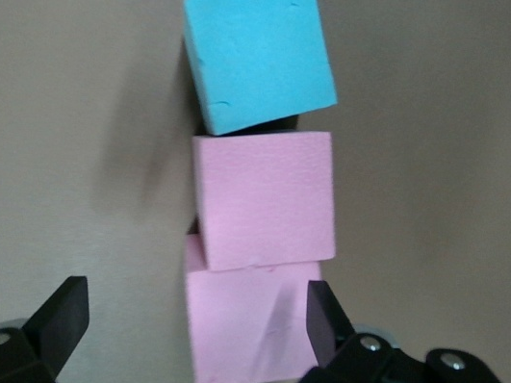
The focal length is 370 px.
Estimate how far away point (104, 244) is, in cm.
22.5
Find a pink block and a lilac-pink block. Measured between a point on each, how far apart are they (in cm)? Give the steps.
Pink block: at (247, 313), depth ≈ 17.4 cm
Lilac-pink block: at (264, 185), depth ≈ 16.7 cm
Difference in the image plane ≈ 6.1 cm
Depth difference = 17.4 − 16.7 = 0.7 cm
Straight-line distance = √(difference in the image plane² + depth difference²) = √(6.1² + 0.7²) = 6.1 cm
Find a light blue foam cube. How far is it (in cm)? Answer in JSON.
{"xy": [253, 36], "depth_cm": 16.6}
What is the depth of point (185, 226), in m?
0.229
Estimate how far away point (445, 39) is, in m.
0.236
